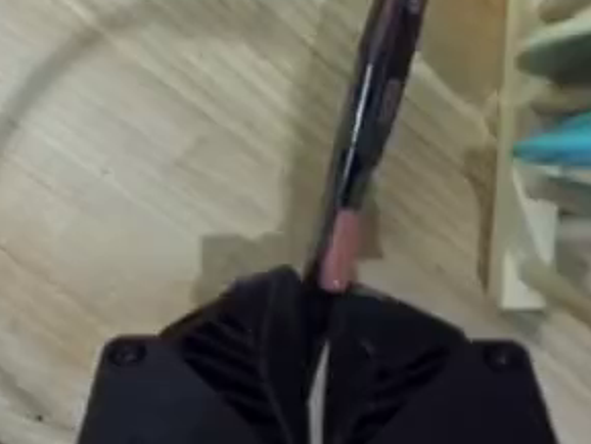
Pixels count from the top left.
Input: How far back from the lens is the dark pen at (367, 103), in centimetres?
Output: 19.1 cm.
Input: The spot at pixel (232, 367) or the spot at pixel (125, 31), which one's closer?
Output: The spot at pixel (232, 367).
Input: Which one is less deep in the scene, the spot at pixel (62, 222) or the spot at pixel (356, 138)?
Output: The spot at pixel (356, 138).
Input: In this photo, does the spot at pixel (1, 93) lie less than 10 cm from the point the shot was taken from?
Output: No.
